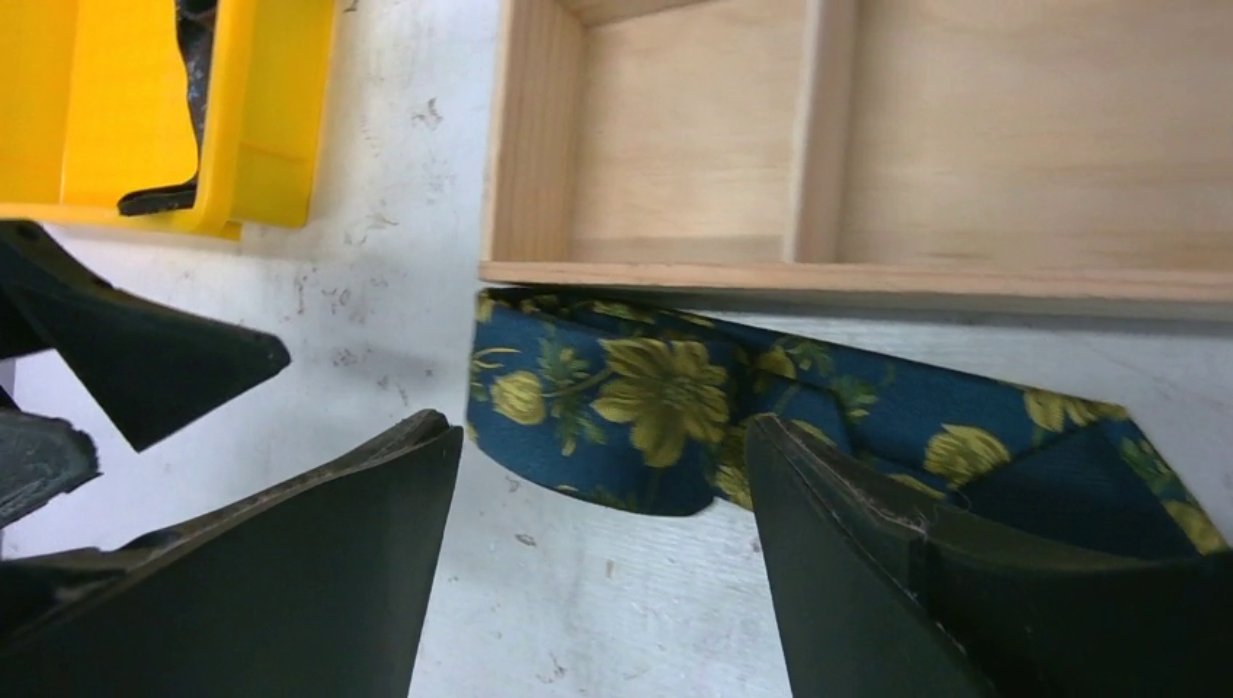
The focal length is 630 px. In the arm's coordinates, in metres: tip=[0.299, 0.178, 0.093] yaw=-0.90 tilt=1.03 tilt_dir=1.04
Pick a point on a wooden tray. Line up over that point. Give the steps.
Wooden tray: at (944, 153)
Spot straight below the gripper: (658, 418)
Offset right in the picture: about 0.070 m
Offset up in the picture: about 0.080 m
Picture right, in the arm's axes = (cos(yaw), sin(yaw)) = (cos(-0.90), sin(-0.90)) = (0.622, -0.783)
Picture up, in the arm's axes = (-sin(yaw), cos(yaw)) = (0.783, 0.622)
Move = offset right * picture right + offset up * picture up = 0.070 * (0.622, -0.783) + 0.080 * (0.783, 0.622) = (0.106, -0.005) m
Goal = tip + move = (0.299, 0.178) + (0.106, -0.005) = (0.405, 0.173) m
Length of the move = sqrt(0.106^2 + (-0.005)^2) = 0.106 m
Lined up already (within 0.02 m)? 0.106 >= 0.02, so no
